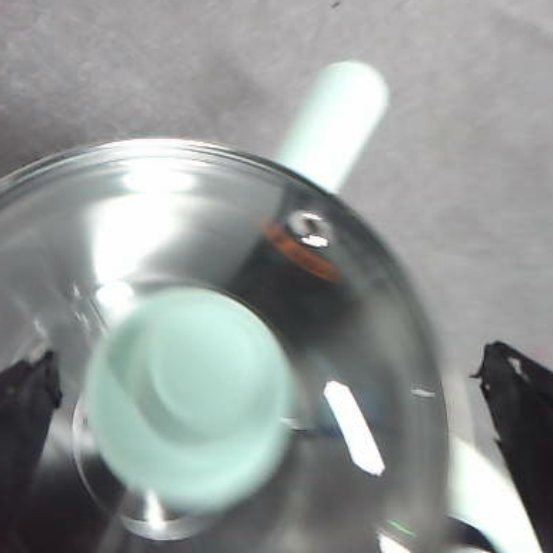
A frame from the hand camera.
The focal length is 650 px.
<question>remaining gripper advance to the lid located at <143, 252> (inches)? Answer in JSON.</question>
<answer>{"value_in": 3.2}</answer>
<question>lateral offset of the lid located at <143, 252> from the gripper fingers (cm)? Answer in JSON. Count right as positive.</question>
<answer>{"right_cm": -4.1}</answer>
